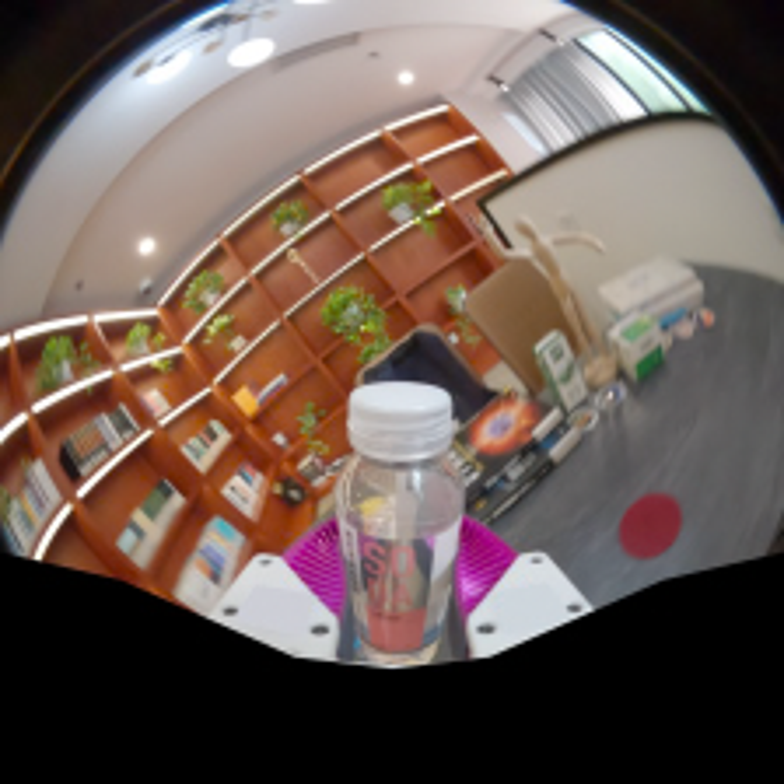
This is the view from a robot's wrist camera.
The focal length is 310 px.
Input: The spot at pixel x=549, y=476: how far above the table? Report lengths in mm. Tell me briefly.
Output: Relative to the table, the height of the spot at pixel x=549, y=476 is 0 mm.
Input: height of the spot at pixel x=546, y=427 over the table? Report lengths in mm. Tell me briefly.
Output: Measured up from the table, the spot at pixel x=546, y=427 is at 41 mm.
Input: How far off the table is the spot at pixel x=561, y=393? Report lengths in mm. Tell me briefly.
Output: Relative to the table, the height of the spot at pixel x=561, y=393 is 44 mm.
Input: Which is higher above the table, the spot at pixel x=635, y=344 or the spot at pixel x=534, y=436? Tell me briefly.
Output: The one that's higher is the spot at pixel x=635, y=344.
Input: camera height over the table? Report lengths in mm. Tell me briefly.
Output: The lens's height over the table is 355 mm.
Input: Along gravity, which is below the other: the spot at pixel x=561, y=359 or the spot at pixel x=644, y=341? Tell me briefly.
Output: The one that's lower is the spot at pixel x=644, y=341.
